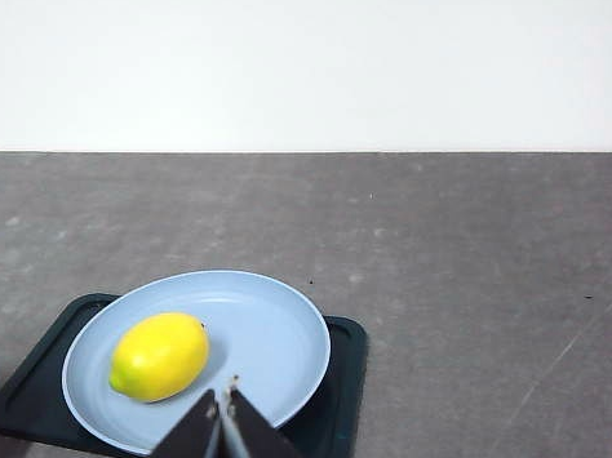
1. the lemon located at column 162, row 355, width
3 inches
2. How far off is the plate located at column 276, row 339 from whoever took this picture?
18 inches
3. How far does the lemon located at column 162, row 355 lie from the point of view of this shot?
16 inches
